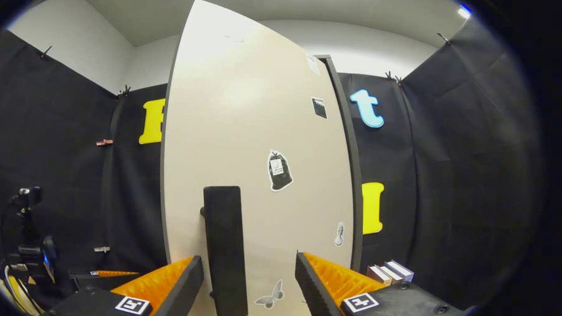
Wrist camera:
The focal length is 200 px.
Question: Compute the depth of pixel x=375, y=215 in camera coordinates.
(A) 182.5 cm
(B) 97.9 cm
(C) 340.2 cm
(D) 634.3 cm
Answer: (B)

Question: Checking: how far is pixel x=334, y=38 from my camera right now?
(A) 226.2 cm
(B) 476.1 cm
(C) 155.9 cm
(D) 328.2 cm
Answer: (C)

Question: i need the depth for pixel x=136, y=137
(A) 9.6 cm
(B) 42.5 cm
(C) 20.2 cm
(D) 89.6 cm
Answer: (D)

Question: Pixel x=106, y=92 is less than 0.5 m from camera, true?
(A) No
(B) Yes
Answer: (A)

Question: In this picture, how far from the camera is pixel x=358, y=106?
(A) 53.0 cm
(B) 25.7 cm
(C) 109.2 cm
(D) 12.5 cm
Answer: (C)

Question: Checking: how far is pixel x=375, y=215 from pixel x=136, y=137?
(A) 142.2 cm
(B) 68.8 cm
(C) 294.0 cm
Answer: (A)

